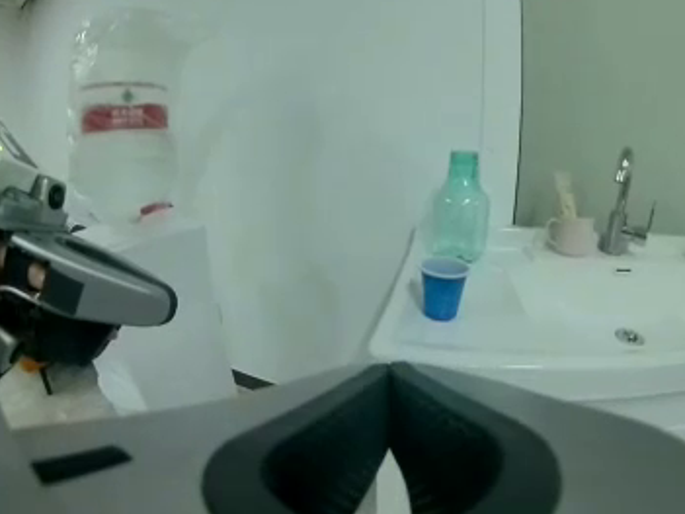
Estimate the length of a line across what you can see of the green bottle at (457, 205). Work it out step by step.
True size ~ 12.5 cm
Edges: (432, 204), (488, 208)
Size in pixels = sqrt((488 - 432)**2 + (208 - 204)**2) = 56 px
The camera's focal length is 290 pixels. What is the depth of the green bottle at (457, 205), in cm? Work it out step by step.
Distance = focal length * true size / size in pixels = 290 * 12.5 / 56 = 64.7 cm
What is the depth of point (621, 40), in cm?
66.6
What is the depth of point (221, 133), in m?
0.925
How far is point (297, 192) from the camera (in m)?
0.887
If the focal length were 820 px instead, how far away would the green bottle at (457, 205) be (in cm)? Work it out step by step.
Distance = focal length * true size / size in pixels = 820 * 12.5 / 56 = 183.0 cm
